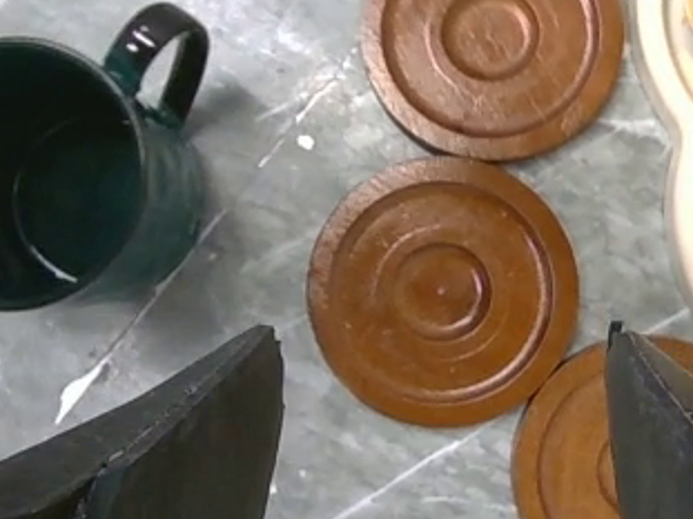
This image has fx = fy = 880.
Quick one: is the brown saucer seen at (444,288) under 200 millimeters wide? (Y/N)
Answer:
Y
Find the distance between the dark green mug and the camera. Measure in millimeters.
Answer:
Its depth is about 357 millimeters.
